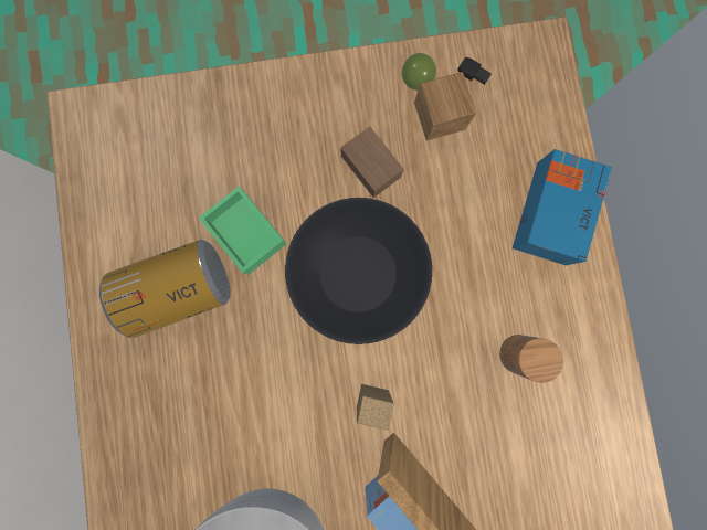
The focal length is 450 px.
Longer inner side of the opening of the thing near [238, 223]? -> 0.069 metres
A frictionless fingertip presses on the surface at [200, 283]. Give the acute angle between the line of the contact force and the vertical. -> 20 degrees
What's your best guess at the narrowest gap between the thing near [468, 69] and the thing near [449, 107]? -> 0.022 metres
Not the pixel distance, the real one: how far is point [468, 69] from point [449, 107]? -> 0.081 metres
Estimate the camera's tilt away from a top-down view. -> 5 degrees
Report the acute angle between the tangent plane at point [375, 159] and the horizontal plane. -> 0 degrees
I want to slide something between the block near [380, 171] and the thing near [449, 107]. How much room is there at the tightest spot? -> 0.050 metres
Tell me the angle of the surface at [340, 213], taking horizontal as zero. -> 64 degrees
